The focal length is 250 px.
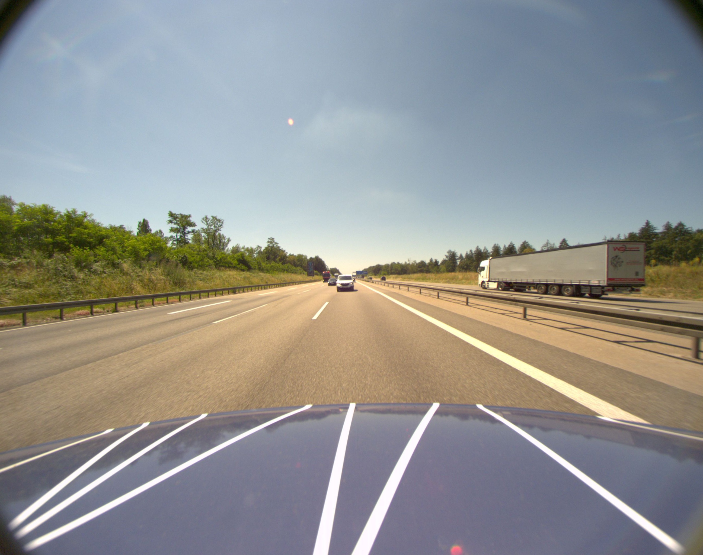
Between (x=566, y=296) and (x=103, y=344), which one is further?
(x=566, y=296)

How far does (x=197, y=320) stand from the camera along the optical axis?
418 inches

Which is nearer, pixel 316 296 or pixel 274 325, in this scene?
pixel 274 325

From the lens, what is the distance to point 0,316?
9.44 meters

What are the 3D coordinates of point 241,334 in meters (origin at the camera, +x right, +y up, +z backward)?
(-3.45, -1.67, -7.65)

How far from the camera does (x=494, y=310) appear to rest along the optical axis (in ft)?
33.9

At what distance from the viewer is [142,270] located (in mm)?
21103

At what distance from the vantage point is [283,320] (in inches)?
390

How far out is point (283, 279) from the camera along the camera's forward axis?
59164mm

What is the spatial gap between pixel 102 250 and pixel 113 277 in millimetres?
3418

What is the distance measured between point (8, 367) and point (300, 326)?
6.43 m

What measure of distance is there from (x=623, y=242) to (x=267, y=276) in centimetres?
4956

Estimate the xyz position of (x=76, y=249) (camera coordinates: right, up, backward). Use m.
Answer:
(-19.30, 2.14, -17.22)

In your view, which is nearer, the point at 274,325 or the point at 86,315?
the point at 274,325

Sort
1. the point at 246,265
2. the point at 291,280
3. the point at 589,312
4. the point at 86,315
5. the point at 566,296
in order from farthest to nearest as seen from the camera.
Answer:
the point at 291,280
the point at 246,265
the point at 566,296
the point at 86,315
the point at 589,312

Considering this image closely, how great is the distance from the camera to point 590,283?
692 inches

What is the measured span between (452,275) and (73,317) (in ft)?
220

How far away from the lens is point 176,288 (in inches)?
903

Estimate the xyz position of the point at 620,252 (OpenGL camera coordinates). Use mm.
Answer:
(16913, 1767, -15579)

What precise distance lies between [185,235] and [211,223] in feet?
25.9

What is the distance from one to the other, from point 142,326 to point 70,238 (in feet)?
59.0

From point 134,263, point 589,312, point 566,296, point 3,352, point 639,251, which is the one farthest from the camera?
point 134,263

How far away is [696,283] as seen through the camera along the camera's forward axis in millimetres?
19776
